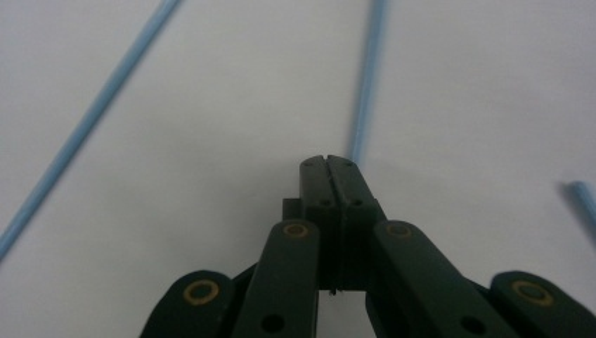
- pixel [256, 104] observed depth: 0.116 m
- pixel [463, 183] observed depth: 0.107 m
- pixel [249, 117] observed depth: 0.116 m
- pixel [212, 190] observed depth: 0.115 m
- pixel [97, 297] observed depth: 0.116 m
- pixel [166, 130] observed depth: 0.118 m
